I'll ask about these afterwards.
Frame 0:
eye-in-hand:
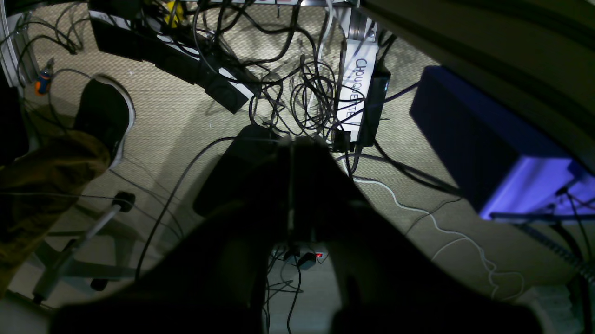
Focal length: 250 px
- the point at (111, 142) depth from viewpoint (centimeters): 62.1
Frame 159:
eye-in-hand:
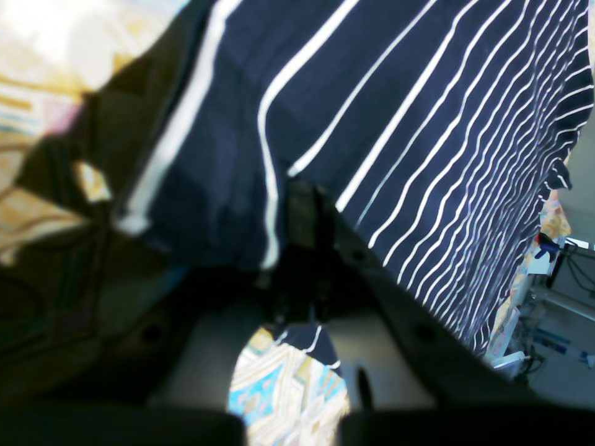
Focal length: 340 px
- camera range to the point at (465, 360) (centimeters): 6.0
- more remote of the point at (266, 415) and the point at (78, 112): point at (266, 415)
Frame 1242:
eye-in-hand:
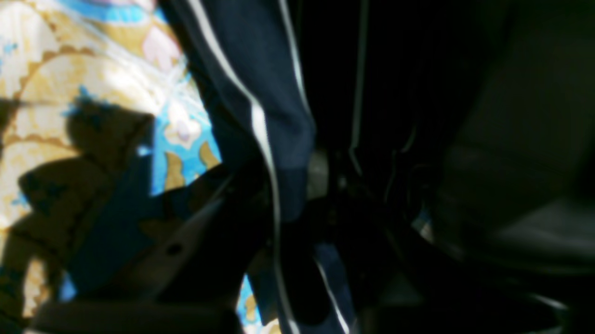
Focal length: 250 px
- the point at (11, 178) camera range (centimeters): 7.5
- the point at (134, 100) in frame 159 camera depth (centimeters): 7.4
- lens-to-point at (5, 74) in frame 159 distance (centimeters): 6.1
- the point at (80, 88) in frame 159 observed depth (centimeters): 6.9
